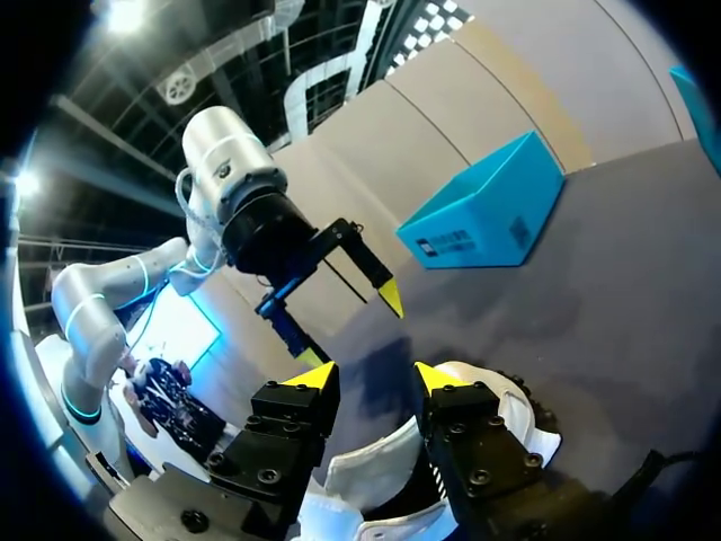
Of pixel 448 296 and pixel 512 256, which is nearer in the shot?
pixel 512 256

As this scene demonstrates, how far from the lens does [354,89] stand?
4.792 metres

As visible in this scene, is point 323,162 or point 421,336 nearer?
point 421,336

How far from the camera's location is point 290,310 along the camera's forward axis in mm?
1727

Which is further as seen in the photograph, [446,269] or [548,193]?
[446,269]

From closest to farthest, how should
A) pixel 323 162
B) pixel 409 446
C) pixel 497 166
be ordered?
pixel 409 446
pixel 497 166
pixel 323 162

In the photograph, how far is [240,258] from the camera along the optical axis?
0.504 ft

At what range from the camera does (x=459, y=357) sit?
0.980 ft

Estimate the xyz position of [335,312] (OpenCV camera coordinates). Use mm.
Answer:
(-303, 258, 1699)

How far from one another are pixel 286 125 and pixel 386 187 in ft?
16.282

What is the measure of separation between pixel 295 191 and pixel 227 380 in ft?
5.296

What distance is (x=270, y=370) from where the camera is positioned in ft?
5.753

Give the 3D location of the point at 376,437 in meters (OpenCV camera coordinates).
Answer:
(0.000, 0.222, 0.274)

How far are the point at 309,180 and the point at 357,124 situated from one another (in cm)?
63.8

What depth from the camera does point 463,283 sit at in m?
0.449

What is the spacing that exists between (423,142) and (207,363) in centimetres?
253.2

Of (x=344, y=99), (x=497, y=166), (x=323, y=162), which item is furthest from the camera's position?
(x=344, y=99)

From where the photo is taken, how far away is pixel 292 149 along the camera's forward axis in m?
1.563

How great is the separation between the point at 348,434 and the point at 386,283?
0.274 metres

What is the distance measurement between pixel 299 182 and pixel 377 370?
153.6 centimetres

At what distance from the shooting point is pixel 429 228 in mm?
487

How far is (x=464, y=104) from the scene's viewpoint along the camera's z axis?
1.506 metres

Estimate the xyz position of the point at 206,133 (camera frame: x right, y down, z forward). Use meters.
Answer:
(-0.207, -0.175, 0.193)
